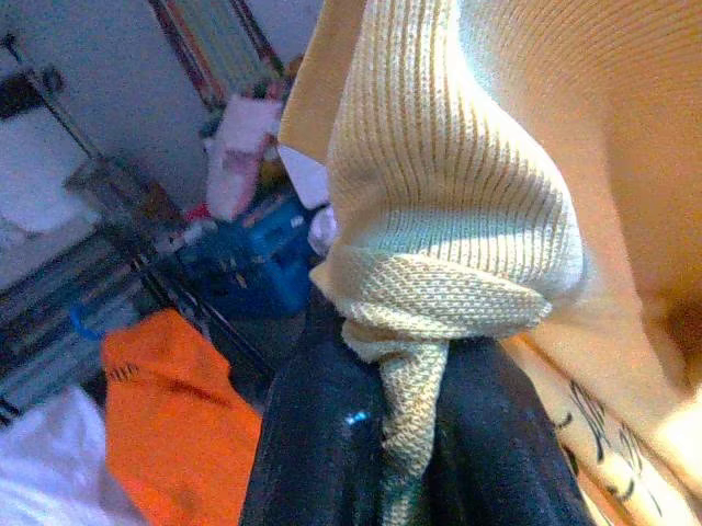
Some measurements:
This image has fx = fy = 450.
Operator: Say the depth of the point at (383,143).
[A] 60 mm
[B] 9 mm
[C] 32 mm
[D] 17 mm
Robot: [A]
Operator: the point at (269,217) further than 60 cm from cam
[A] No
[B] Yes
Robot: [B]
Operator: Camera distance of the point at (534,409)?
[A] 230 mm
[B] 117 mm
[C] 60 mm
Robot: [C]
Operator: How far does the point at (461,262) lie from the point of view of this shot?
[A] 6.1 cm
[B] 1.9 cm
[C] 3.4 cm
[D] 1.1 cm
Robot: [A]
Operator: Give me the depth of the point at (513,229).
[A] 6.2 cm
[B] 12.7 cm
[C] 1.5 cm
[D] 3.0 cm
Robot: [A]
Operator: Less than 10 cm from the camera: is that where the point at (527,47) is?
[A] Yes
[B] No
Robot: [A]
